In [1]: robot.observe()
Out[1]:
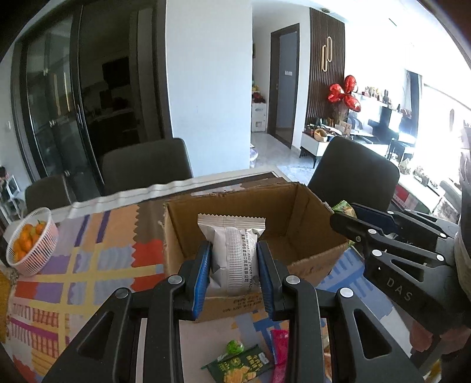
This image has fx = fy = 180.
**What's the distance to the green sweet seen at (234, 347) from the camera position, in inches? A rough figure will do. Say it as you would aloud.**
eight inches

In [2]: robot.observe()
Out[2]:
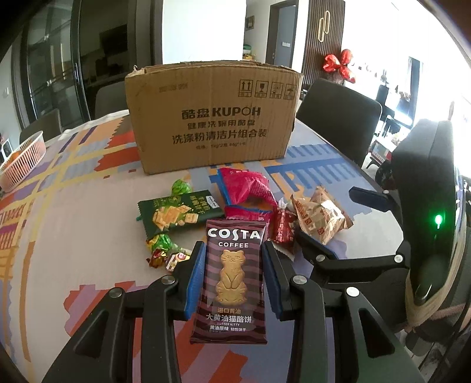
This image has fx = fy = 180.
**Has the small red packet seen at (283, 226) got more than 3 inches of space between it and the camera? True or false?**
true

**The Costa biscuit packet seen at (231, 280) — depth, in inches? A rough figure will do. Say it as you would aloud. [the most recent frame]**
four inches

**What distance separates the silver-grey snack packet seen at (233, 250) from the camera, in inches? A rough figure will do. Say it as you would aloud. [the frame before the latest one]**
four inches

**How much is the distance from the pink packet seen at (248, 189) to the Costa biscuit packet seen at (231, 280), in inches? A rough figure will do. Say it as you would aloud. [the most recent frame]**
four inches

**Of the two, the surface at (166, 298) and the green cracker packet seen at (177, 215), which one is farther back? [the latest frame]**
the green cracker packet seen at (177, 215)

